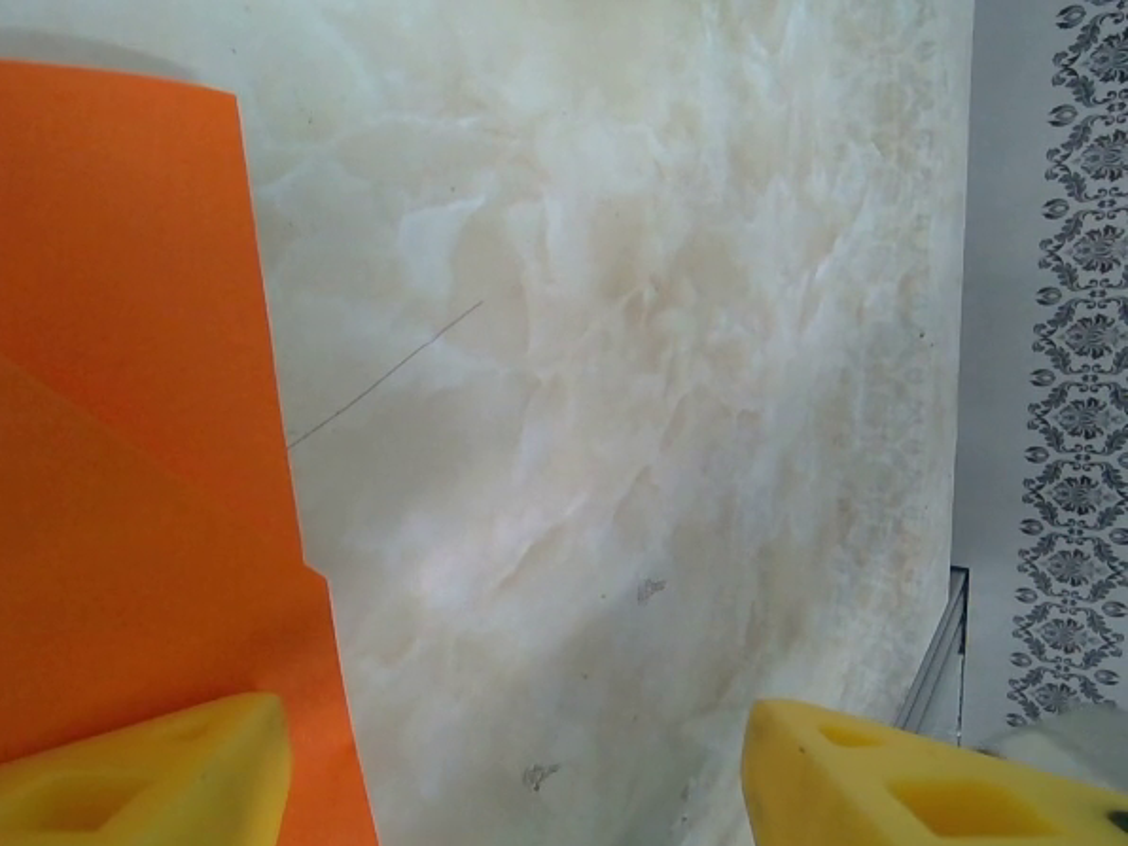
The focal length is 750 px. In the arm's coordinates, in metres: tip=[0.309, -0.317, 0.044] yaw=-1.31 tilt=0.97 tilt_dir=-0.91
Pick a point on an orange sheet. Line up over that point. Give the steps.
Orange sheet: at (103, 591)
Where the gripper would land: (353, 671)
Gap right in the image ≈ -0.036 m
Gap up in the image ≈ 0.021 m
Image right, in the arm's axes = (cos(yaw), sin(yaw)) = (cos(-1.31), sin(-1.31)) = (0.258, -0.966)
Image up, in the arm's axes = (-sin(yaw), cos(yaw)) = (0.966, 0.258)
Move = gap right × image right + gap up × image up = -0.036 × (0.258, -0.966) + 0.021 × (0.966, 0.258) = (0.011, 0.040) m
Target = tip + move = (0.309, -0.317) + (0.011, 0.040) = (0.320, -0.277) m
Length of the move = √(0.011² + 0.040²) = 0.041 m
Already lined up (within 0.02 m)? 0.041 ≥ 0.02, so no
